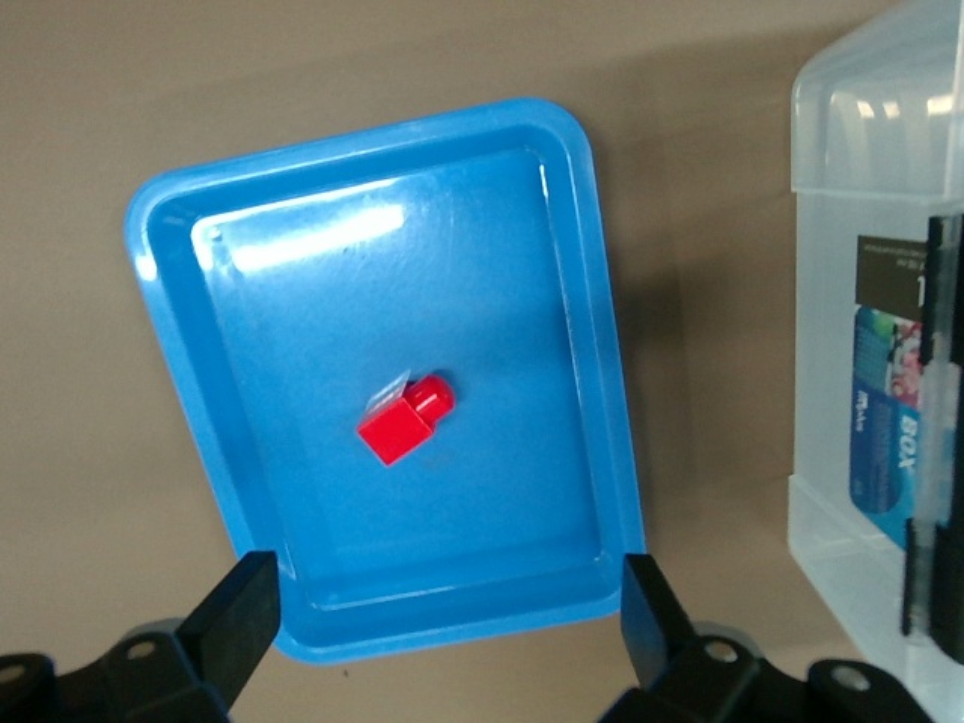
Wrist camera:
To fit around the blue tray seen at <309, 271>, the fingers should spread 26 cm.
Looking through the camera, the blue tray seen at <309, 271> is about 36 cm away.
